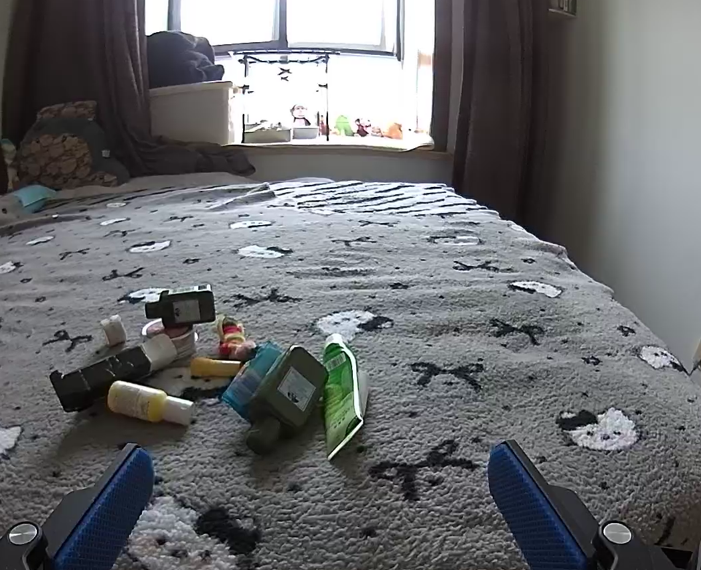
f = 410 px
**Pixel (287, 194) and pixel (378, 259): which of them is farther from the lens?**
pixel (287, 194)

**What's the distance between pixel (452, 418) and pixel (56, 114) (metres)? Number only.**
2.02

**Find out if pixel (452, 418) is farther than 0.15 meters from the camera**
Yes.

